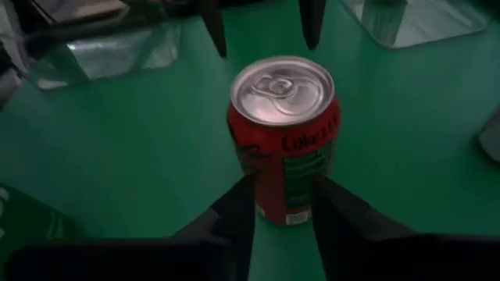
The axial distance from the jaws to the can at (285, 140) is 2 centimeters.
